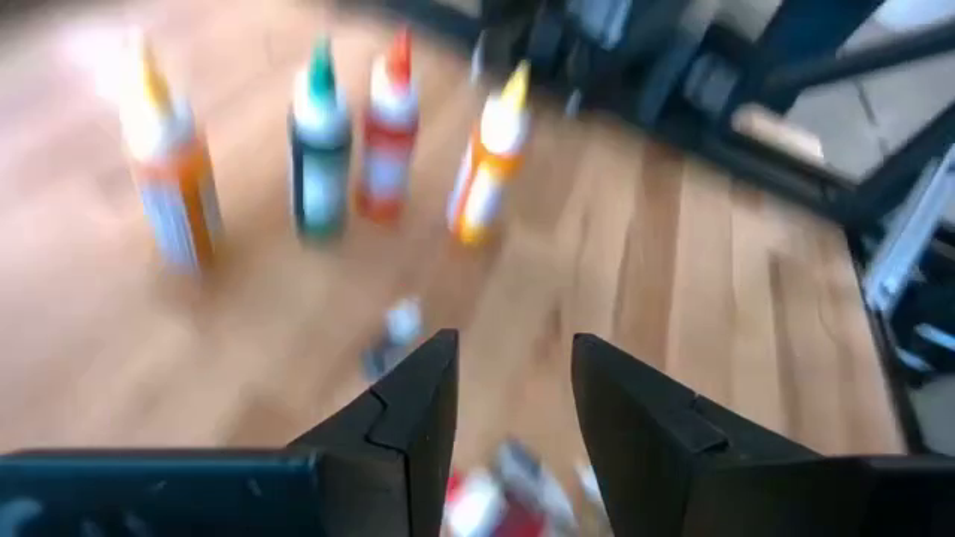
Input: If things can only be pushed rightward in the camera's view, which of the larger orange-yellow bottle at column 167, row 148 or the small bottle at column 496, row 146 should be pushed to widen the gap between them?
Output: the small bottle
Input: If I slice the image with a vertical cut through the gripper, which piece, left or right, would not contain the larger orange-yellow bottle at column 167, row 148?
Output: right
